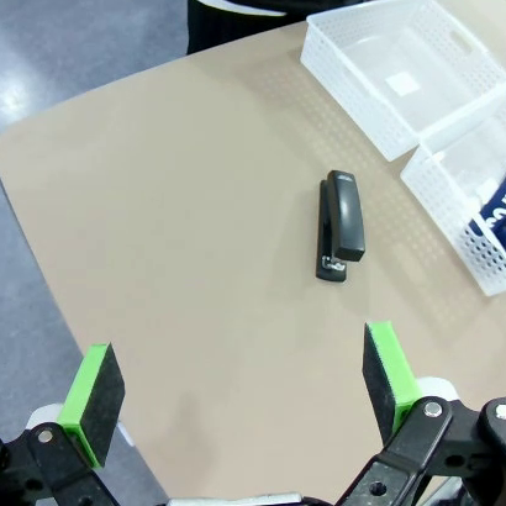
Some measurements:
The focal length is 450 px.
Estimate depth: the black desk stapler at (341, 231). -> roughly 0.421 metres
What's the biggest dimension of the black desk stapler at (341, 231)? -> roughly 0.117 metres
